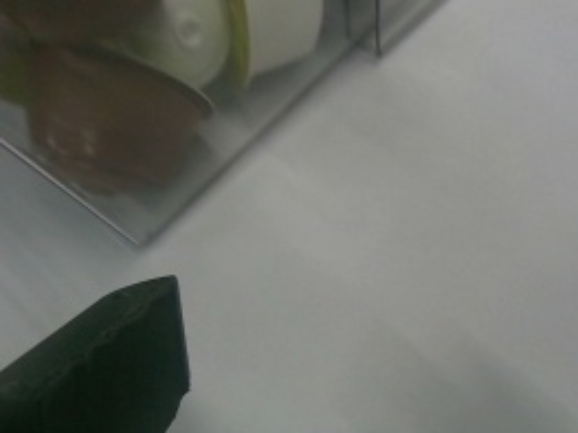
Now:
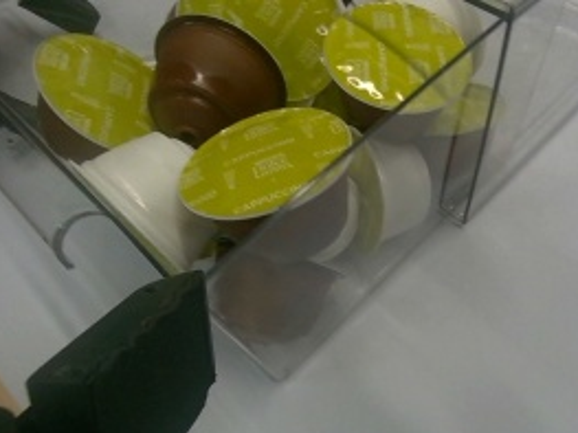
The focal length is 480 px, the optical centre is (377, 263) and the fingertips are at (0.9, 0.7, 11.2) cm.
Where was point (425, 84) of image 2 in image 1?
out of view
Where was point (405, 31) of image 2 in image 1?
out of view
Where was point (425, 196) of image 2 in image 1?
[311, 9]
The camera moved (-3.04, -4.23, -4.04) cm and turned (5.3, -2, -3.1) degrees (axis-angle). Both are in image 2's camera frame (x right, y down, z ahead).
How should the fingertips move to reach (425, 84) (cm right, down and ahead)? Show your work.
In image 1: out of view, so can't triangulate
Estimated depth ≈ 13.5 cm
Right of the camera = (x − centre x) × depth / focal length = (425 − 377) × 13.5 / 480 = 1.4 cm
Down from the camera = (y − centre y) × depth / focal length = (84 − 263) × 13.5 / 480 = -5.0 cm
From the fingertips = (right, down, depth) − fingertips = (1.4, -5.0, 13.5) − (0.9, 0.7, 11.2) = (0.5, -5.7, 2.3) cm
Would closing now pinch that exact spot? no
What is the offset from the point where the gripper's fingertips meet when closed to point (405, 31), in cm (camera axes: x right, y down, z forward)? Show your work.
In image 1: out of view, so can't triangulate
Estimated depth ≈ 17.5 cm
Right of the camera = (x − centre x) × depth / focal length = (405 − 377) × 17.5 / 480 = 1.0 cm
Down from the camera = (y − centre y) × depth / focal length = (31 − 263) × 17.5 / 480 = -8.5 cm
From the fingertips = (right, down, depth) − fingertips = (1.0, -8.5, 17.5) − (0.9, 0.7, 11.2) = (0.1, -9.2, 6.3) cm
Would closing now pinch that exact spot? no
